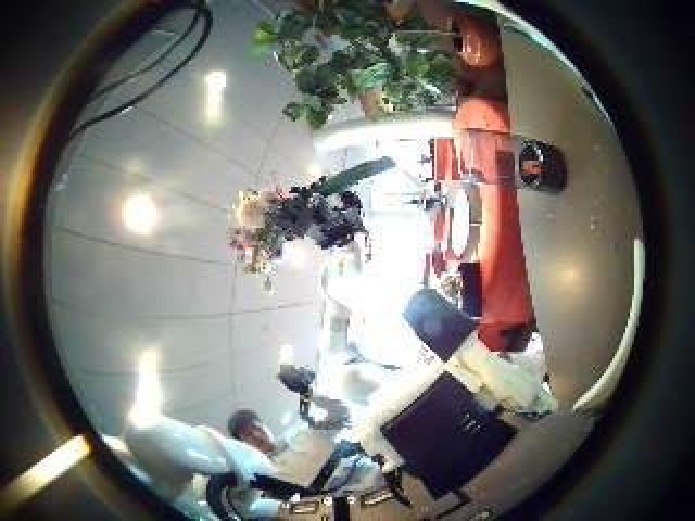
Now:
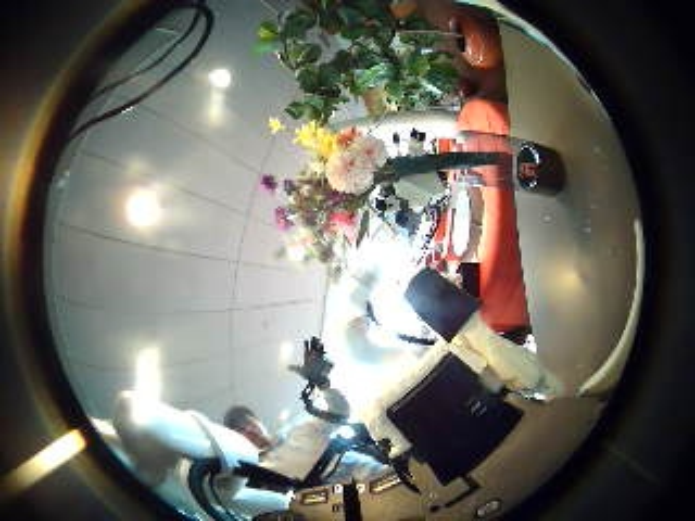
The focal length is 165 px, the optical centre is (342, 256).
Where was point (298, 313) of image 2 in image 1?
[299, 315]
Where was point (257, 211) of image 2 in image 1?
hidden
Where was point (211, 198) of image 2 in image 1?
[209, 201]
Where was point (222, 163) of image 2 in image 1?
[220, 165]
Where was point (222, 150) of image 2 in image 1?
[220, 152]
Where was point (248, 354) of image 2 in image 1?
[249, 358]
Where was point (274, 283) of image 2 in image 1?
[274, 285]
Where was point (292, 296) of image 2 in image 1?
[291, 298]
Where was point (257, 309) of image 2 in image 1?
[257, 312]
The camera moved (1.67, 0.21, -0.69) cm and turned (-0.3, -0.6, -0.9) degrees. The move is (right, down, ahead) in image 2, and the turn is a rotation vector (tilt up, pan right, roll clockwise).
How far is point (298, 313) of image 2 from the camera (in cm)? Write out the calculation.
Match in image 1: (299, 315)
Lens distortion: small
Without the rotation = (299, 315) rotated by (0.3, 0.6, 0.9) degrees = (300, 313)
Disparity in x = 300 - 298 = 2 px, too small to triangulate
Depth ≈ 291.0 cm
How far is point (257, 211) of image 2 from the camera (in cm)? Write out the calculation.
Match in image 1: hidden, so can't triangulate
Depth ≈ 194.3 cm
